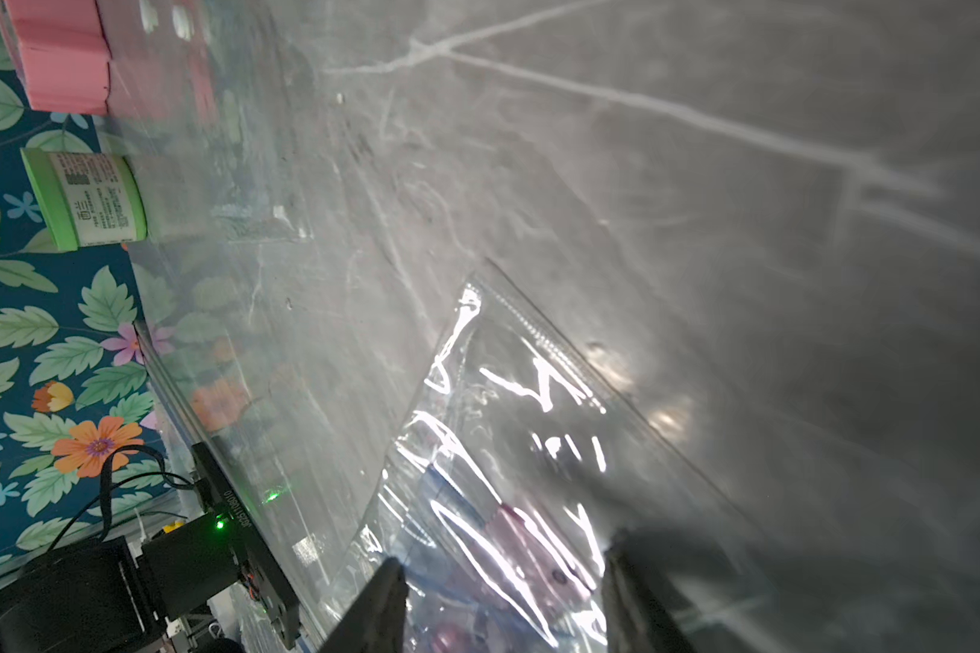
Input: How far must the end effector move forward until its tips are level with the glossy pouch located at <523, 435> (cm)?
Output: Roughly 2.3 centimeters.
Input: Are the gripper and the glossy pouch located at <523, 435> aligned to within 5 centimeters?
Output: yes
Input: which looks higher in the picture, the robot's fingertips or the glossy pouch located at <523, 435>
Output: The glossy pouch located at <523, 435>.
